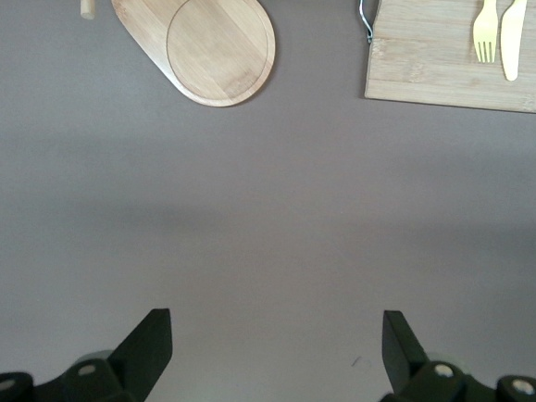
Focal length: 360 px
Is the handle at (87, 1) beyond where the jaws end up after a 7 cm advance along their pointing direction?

yes

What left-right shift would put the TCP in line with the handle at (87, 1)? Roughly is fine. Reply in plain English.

Best guess: 16 cm to the left.

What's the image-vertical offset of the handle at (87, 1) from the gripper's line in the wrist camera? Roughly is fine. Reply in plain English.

The handle at (87, 1) is 21 cm up.

